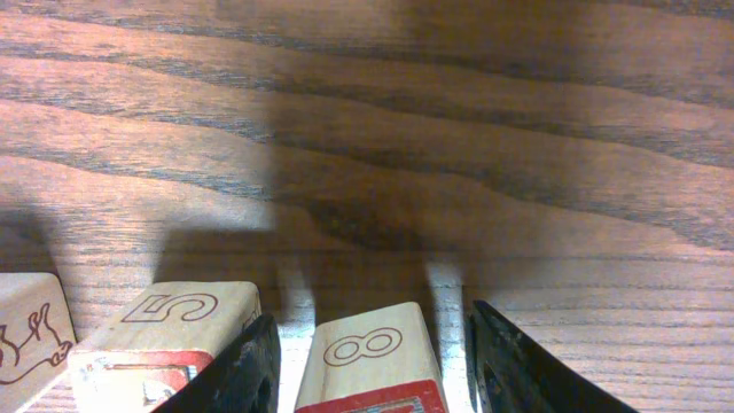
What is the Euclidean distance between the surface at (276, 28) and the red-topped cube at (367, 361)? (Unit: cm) 7.7 cm.
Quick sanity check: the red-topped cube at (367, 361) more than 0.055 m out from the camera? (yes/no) Yes.
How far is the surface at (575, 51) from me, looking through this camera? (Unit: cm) 8.4 cm.
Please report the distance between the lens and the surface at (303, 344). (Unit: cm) 10.5 cm.
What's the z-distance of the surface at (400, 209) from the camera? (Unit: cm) 9.4 cm.
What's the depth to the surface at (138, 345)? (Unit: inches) 2.9 in.
